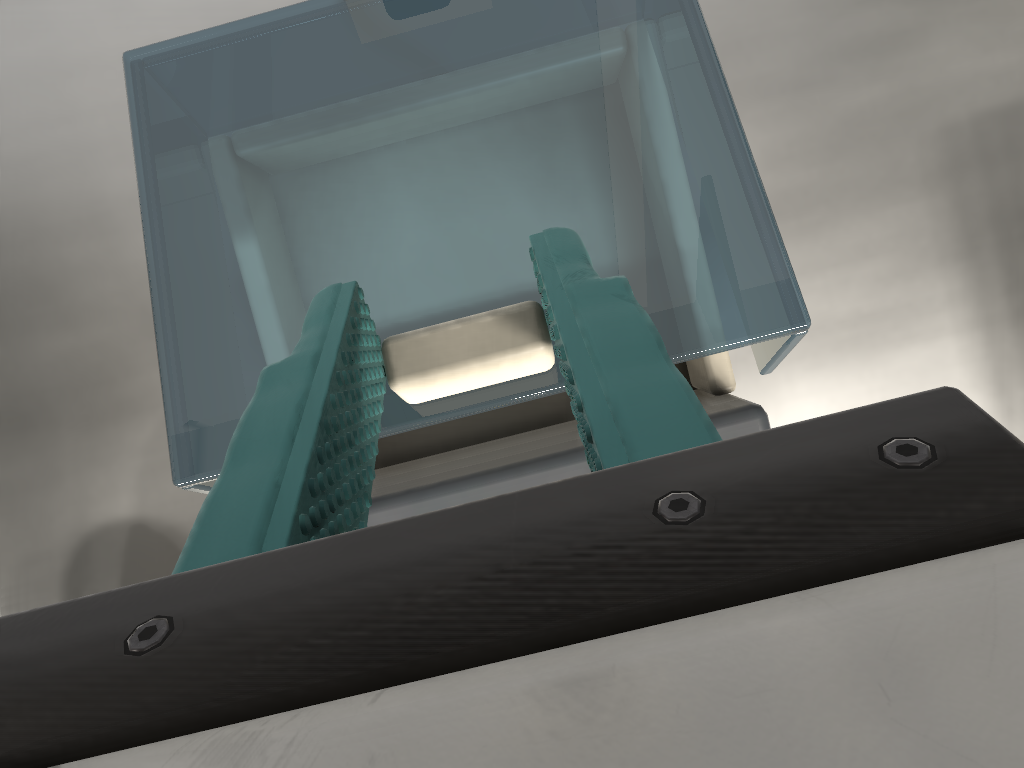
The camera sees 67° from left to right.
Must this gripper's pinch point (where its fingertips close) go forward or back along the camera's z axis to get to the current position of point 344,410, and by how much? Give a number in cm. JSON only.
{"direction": "back", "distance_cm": 4.4}

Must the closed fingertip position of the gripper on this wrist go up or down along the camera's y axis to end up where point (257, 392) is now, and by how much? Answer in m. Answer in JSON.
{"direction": "down", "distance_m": 0.021}

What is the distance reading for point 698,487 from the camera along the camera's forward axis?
0.071 m

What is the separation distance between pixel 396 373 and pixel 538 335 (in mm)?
34

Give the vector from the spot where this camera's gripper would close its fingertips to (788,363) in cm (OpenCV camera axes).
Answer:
(14.8, 1.0, 18.9)

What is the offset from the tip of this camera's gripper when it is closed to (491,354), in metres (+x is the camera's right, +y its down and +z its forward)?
(0.009, 0.013, -0.006)

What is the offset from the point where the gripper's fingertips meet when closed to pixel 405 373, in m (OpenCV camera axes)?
(-0.011, 0.017, -0.005)

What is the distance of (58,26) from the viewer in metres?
0.369

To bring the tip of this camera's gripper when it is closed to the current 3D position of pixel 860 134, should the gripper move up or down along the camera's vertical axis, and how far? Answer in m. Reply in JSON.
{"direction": "up", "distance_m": 0.099}

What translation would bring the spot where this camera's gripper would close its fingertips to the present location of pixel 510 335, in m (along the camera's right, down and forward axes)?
(0.013, 0.008, -0.006)

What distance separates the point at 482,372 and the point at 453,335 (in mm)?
11

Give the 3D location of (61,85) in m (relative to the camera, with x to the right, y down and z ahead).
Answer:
(-0.218, -0.145, 0.372)

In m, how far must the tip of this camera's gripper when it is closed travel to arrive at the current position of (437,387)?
0.021

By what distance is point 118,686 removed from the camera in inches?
2.62

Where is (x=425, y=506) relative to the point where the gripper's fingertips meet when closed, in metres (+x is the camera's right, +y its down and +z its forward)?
(-0.015, 0.060, 0.072)

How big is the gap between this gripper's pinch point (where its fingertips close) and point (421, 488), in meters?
0.094

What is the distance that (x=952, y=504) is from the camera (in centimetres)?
6.2

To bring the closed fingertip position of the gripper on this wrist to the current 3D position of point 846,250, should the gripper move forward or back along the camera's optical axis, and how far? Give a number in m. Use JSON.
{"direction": "forward", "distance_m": 0.184}

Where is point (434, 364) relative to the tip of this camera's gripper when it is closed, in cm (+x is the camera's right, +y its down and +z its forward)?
(-0.5, 1.5, -0.6)
